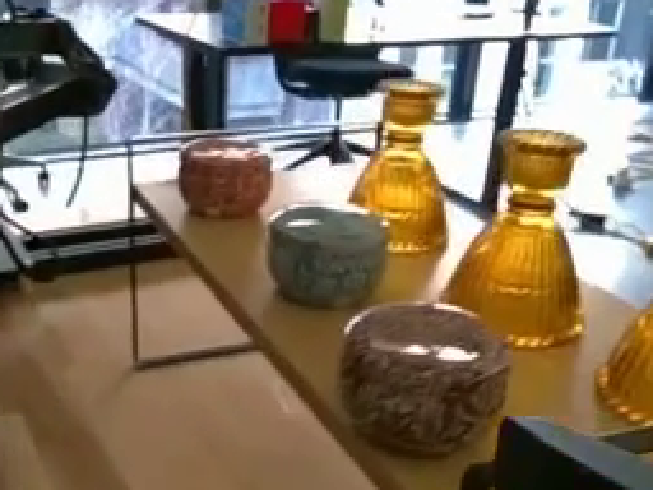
Would the point at (554, 70) be more than 10 m from the camera in this shot?
(A) No (B) Yes
-> (A) No
how far apart the point at (62, 401) and the point at (554, 70)
(A) 4.71 m (B) 2.90 m
-> (A) 4.71 m
How far is the point at (373, 31) from me, looking through this camera?
(A) 10.58 m (B) 5.46 m (C) 2.82 m
-> (C) 2.82 m
Next, the distance between the point at (373, 31) and the point at (312, 93).
(A) 0.21 m (B) 0.33 m (C) 0.52 m
-> (B) 0.33 m
